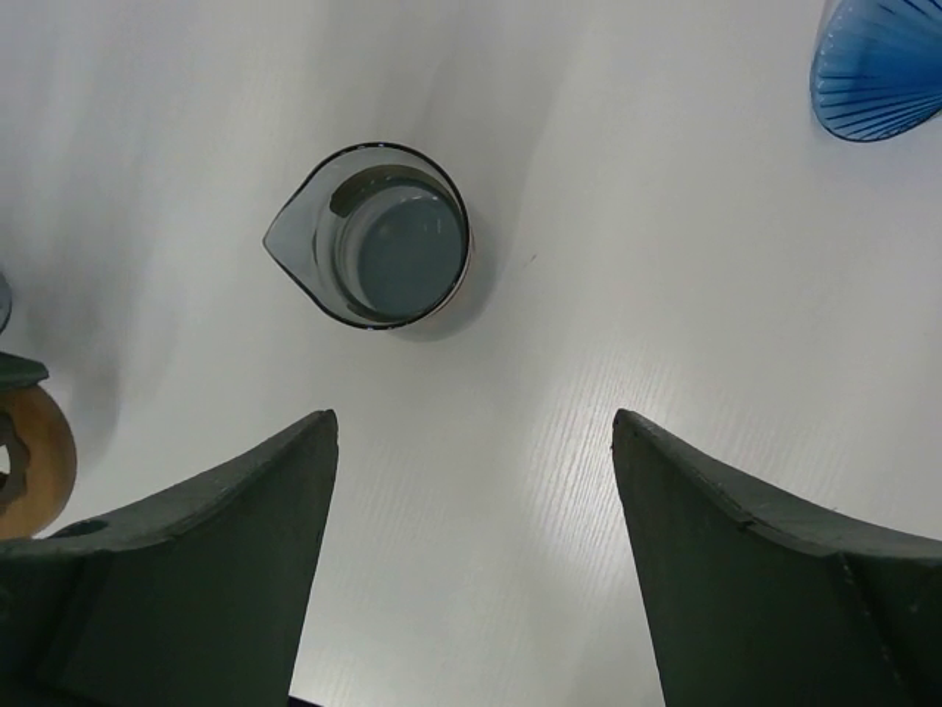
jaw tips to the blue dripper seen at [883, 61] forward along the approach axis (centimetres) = 24.8
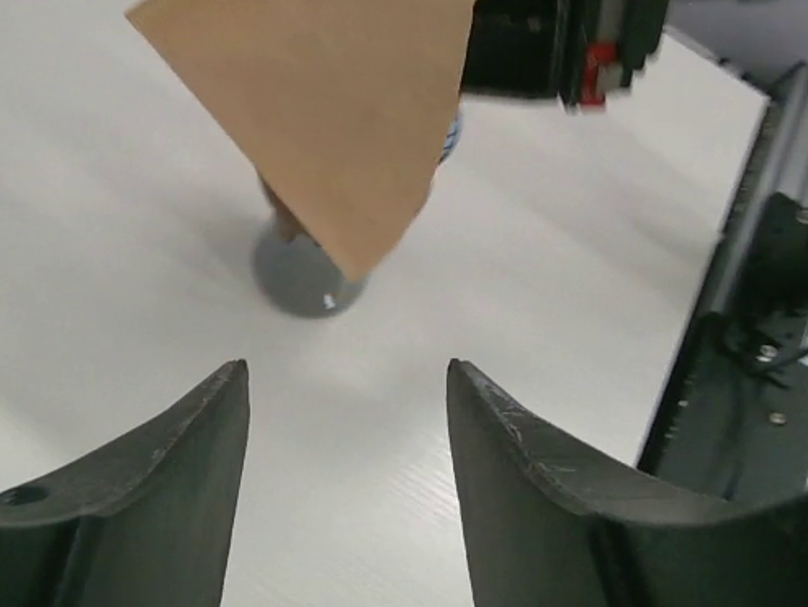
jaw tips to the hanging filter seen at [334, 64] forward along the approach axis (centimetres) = 9.7
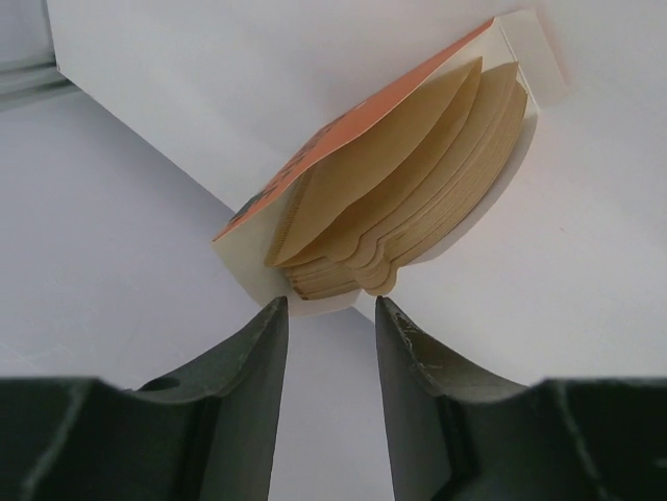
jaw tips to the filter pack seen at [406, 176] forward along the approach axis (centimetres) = 6.9
